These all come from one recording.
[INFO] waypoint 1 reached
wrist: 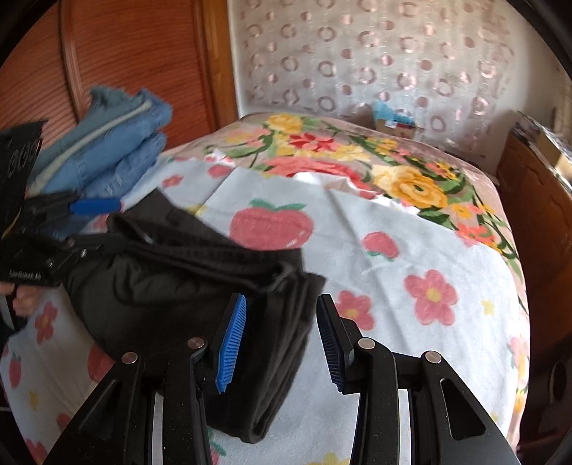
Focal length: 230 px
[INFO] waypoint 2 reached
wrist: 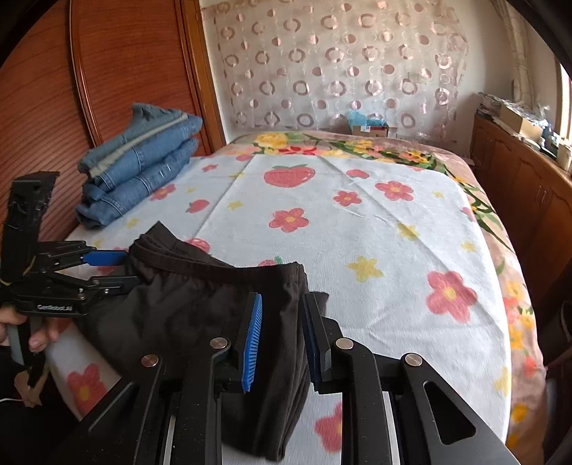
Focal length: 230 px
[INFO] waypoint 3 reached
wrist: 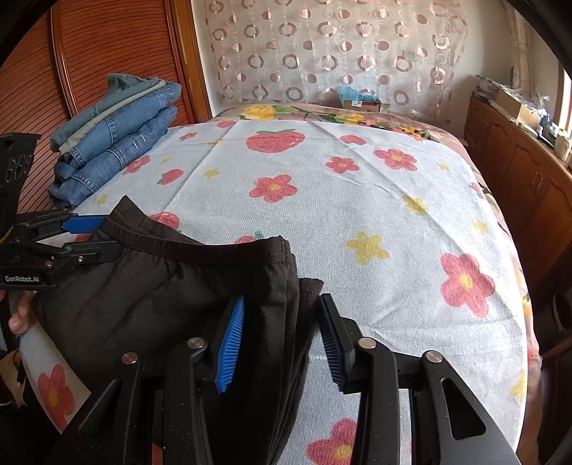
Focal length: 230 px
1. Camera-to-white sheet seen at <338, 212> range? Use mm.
194 mm
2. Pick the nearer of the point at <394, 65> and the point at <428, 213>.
the point at <428, 213>
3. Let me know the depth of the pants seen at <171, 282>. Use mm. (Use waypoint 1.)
163 mm
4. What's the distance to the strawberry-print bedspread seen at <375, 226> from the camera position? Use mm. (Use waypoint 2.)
250 mm
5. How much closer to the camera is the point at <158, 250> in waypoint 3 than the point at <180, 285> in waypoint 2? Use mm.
29 mm
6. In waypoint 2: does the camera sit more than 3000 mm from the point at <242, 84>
no
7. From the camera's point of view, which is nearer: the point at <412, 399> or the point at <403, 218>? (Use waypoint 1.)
the point at <412, 399>
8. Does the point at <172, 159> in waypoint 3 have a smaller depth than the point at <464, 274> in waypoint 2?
no
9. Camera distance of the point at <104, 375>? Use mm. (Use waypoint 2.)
123 mm
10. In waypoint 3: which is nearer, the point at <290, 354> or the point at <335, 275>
the point at <290, 354>
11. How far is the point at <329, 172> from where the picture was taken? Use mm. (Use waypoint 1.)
781 mm
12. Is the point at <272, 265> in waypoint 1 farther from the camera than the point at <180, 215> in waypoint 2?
no
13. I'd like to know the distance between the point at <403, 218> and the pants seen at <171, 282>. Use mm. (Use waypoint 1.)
233 mm
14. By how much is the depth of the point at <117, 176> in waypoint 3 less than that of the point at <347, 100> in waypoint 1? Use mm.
1301 mm
